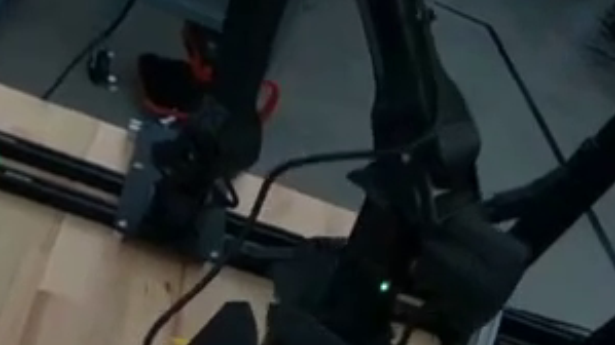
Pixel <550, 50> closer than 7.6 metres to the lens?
Yes
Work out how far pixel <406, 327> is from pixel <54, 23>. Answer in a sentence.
The segment joining pixel <406, 327> and pixel <54, 23> has a length of 2.24 metres.
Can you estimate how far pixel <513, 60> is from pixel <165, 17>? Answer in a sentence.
The direct distance between pixel <165, 17> and pixel <513, 60> works out to 2.78 metres.
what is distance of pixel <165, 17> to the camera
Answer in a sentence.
The distance from the camera to pixel <165, 17> is 2.97 metres.
